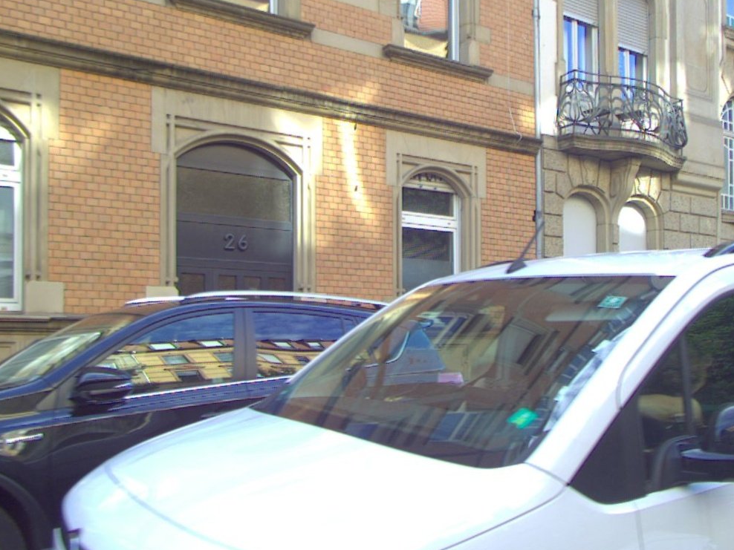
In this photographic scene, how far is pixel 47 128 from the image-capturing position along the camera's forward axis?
7.31 m

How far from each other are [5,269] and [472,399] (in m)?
5.50

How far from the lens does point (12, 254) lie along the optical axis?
284 inches

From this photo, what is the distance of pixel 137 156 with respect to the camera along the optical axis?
7702 mm

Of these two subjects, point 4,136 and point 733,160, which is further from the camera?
point 733,160

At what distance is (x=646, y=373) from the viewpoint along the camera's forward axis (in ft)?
6.60

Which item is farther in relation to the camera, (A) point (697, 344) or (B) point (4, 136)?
(B) point (4, 136)

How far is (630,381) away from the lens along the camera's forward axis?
78.3 inches

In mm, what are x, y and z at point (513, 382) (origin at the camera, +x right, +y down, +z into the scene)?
(703, 505, 3516)

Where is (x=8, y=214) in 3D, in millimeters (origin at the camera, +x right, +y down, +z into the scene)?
(-3578, -563, 7237)

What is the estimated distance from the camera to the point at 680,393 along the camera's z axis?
2309 mm

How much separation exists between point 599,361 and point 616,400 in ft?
0.37

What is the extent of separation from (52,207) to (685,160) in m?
10.1

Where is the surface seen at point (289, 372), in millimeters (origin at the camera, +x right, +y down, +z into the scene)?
(-337, 412, 3130)

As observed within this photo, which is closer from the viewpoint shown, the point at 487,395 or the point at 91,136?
the point at 487,395

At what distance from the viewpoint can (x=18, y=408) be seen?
11.3 feet

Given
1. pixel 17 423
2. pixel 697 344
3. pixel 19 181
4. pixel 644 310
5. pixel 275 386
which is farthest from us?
pixel 19 181

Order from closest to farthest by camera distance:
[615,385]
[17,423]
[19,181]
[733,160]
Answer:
[615,385] → [17,423] → [19,181] → [733,160]

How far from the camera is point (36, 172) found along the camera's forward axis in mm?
7157

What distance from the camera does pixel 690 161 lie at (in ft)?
42.4

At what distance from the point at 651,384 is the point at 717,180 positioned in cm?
1249

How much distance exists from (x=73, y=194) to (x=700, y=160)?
34.3 feet

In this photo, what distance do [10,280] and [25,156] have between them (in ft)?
3.89
